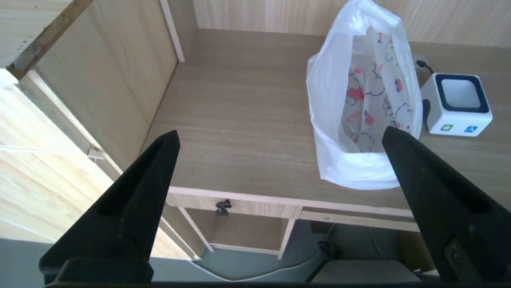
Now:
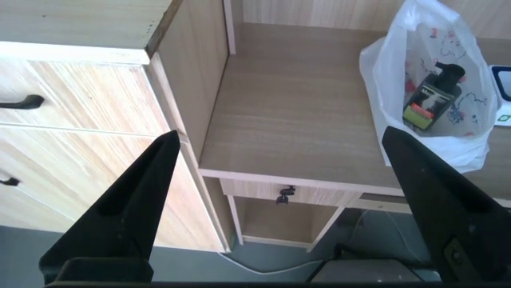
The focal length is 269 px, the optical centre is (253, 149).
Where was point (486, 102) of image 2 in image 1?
[413, 114]
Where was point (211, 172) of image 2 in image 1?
hidden
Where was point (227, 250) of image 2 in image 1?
[196, 258]
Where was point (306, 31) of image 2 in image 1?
[262, 37]
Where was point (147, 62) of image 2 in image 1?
[15, 81]
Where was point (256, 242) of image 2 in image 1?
[227, 249]
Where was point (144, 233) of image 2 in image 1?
on the gripper
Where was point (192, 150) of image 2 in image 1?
[115, 164]
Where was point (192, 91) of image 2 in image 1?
[111, 104]
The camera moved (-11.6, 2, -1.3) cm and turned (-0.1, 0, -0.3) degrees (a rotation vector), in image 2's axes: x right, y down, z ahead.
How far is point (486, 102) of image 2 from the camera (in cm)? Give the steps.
Match in image 1: (413, 114)
Lens distortion: small
Corrected for the turn = (413, 114) rotated by (0.1, 0, 0.3) degrees = (413, 114)
Parallax in x = 413 - 486 = -73 px
Pixels from centre = 413 - 253 = 160 px
Depth = (focal length · move right - pixels from centre · move ahead) / parallax = (269 · (-11.6) - 160 · (-1.3)) / (-73) = (-3120.4 - (-208)) / (-73) = -2912.4 / (-73) = 39.9 cm
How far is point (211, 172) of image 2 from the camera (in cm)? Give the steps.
Match in image 1: hidden, so can't triangulate
Estimated depth ≈ 47.2 cm
